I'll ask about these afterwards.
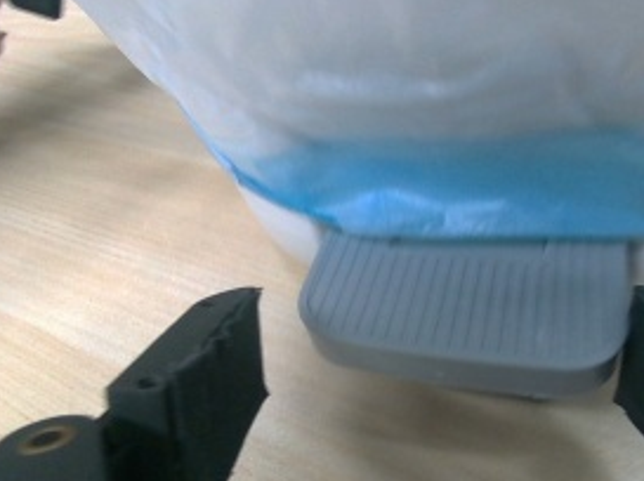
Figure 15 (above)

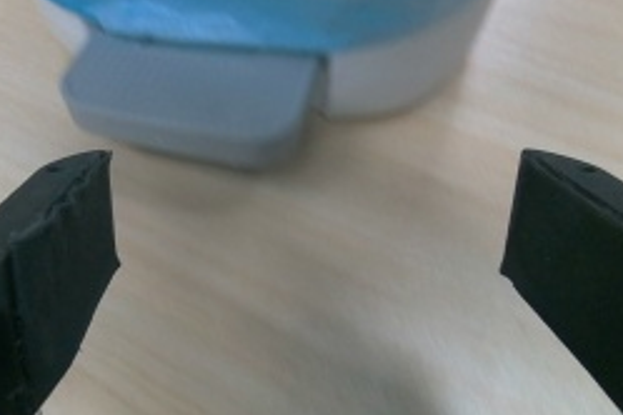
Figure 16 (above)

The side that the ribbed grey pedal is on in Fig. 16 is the left.
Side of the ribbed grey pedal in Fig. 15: right.
